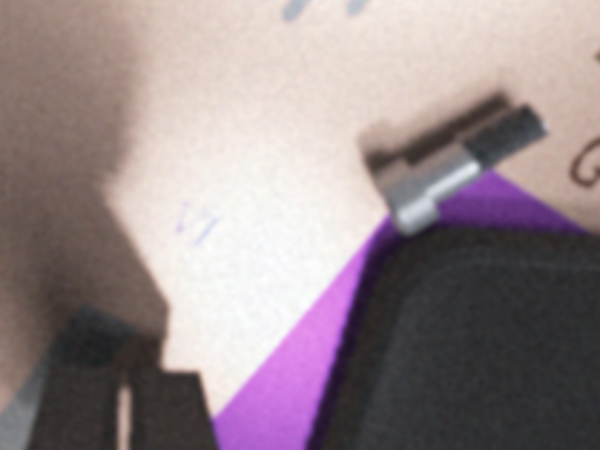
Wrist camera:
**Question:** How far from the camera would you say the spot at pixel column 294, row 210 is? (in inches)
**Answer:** 5.3 inches.

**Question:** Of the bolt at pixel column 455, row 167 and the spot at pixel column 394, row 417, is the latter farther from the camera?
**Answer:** Yes.

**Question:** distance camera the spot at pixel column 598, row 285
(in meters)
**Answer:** 0.148 meters.

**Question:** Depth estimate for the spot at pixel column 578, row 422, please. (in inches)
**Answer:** 6.4 inches.

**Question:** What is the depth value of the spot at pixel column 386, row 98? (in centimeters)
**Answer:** 13.0 centimeters.

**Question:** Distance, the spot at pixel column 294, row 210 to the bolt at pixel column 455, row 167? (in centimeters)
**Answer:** 2.3 centimeters.

